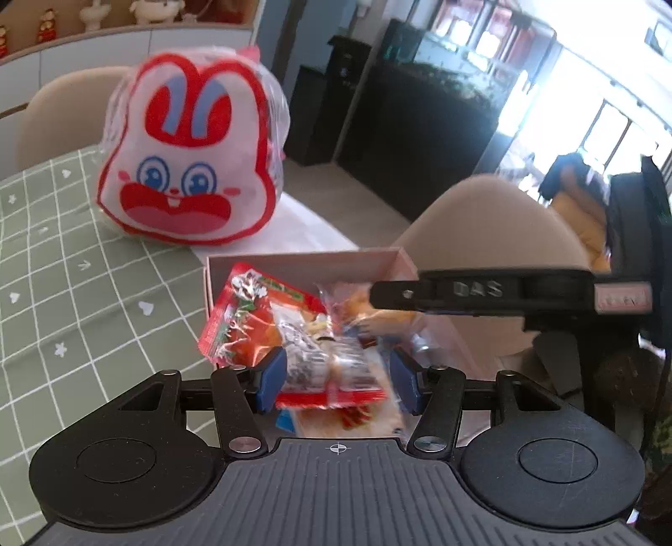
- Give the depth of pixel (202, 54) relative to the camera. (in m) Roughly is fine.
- about 0.21 m
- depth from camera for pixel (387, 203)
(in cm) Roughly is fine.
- about 220 cm
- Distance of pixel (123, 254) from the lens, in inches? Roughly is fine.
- about 11 in
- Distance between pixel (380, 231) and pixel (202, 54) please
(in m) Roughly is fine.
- about 1.77 m
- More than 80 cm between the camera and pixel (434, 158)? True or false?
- true
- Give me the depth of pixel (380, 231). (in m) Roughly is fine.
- about 1.93 m
